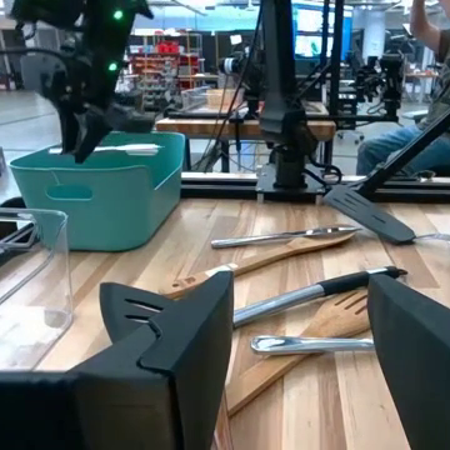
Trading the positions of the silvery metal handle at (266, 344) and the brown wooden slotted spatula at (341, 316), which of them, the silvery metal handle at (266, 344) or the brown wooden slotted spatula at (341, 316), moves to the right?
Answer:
the silvery metal handle
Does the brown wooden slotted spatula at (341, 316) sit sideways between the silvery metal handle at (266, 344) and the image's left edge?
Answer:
no
